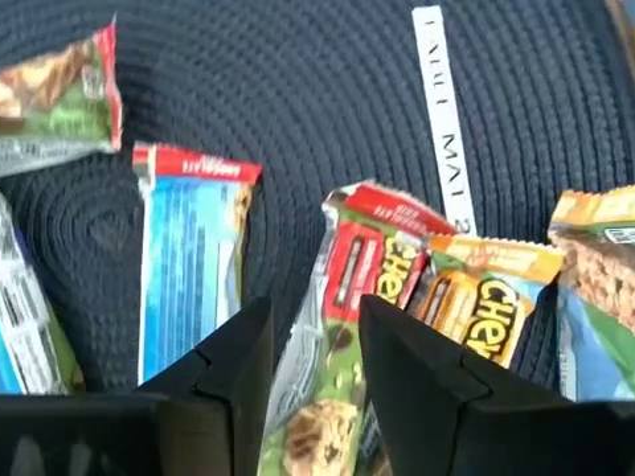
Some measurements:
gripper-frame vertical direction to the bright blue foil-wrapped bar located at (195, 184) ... Up
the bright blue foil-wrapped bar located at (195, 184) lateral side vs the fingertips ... Left
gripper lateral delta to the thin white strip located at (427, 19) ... 43 millimeters right
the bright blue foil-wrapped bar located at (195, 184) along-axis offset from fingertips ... 41 millimeters
